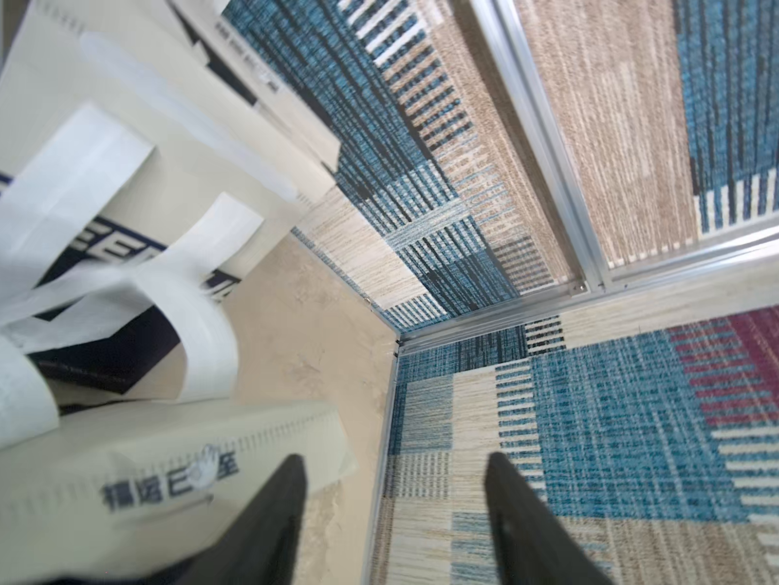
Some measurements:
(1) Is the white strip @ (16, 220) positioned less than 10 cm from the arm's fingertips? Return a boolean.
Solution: false
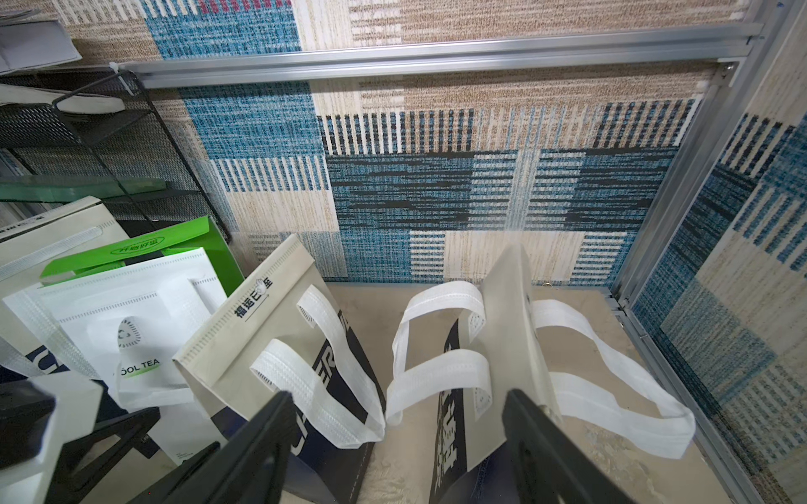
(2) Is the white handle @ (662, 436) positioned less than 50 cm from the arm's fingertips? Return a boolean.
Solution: true
